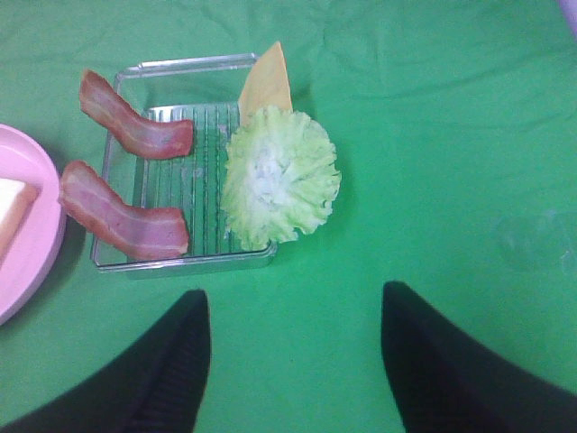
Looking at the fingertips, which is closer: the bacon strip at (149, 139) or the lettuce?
lettuce
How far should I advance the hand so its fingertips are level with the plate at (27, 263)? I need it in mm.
225
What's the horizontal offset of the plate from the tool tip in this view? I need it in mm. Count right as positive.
-204
